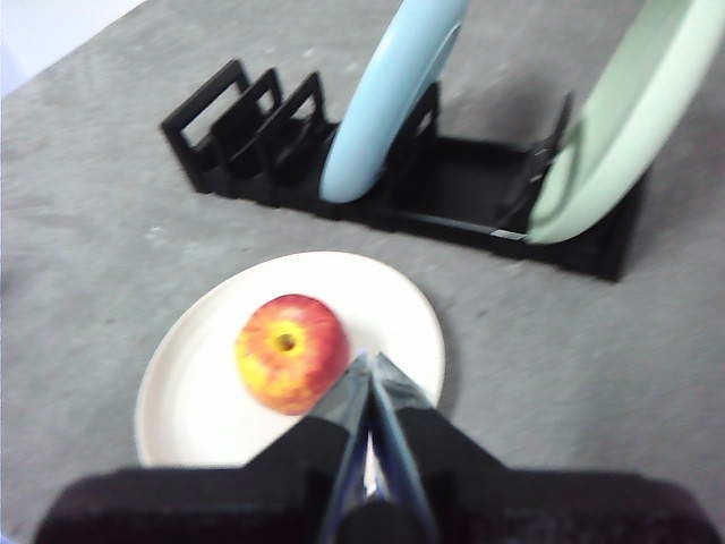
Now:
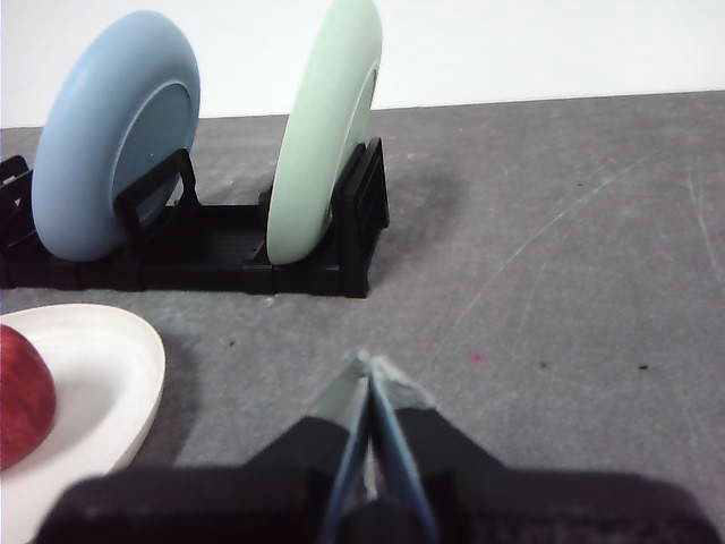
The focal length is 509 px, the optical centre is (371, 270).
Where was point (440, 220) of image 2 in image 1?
[707, 188]
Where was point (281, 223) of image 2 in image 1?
[565, 230]
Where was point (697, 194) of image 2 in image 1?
out of view
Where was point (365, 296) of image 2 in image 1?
[618, 281]
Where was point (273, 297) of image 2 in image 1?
[519, 264]
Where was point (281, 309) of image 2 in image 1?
[528, 282]
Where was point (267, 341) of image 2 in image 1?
[517, 318]
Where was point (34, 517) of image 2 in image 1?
hidden
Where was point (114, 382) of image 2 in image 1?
[386, 335]
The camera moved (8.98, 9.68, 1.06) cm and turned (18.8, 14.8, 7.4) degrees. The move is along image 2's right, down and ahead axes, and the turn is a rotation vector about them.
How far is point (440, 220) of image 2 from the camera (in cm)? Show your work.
Match in image 1: (707, 188)
Lens distortion: small
Corrected for the turn = (707, 188) rotated by (-18.8, -14.8, -7.4) degrees = (539, 327)
Disparity in y = 327 - 220 = 107 px
Pixels from centre = 327 - 270 = 57 px
Depth = (focal length * move down - pixels from centre * move ahead) / disparity = (509 * 9.68 - 57 * 1.06) / 107 = (4927.12 - 60.42) / 107 = 4866.7 / 107 = 45.5 cm
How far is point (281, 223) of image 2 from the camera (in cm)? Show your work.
Match in image 1: (565, 230)
Lens distortion: small
Corrected for the turn = (565, 230) rotated by (-18.8, -14.8, -7.4) degrees = (431, 382)
Disparity in y = 382 - 223 = 159 px
Pixels from centre = 382 - 270 = 112 px
Depth = (focal length * move down - pixels from centre * move ahead) / disparity = (509 * 9.68 - 112 * 1.06) / 159 = (4927.12 - 118.72) / 159 = 4808.4 / 159 = 30.2 cm
